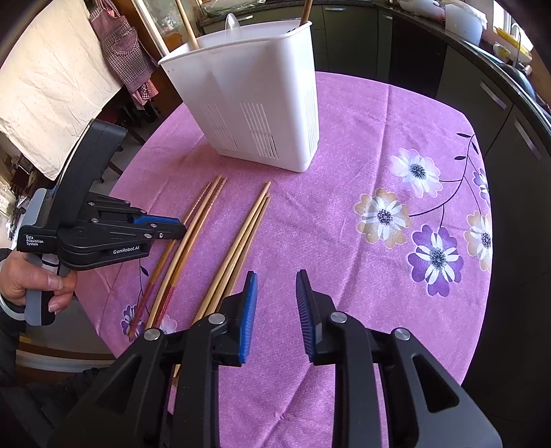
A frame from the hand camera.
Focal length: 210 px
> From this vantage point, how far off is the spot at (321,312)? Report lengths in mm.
85 mm
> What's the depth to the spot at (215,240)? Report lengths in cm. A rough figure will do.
22 cm
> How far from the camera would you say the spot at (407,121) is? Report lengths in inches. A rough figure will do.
10 in
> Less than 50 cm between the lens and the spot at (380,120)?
yes
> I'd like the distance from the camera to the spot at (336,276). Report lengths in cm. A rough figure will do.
18 cm
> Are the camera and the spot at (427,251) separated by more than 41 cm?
no
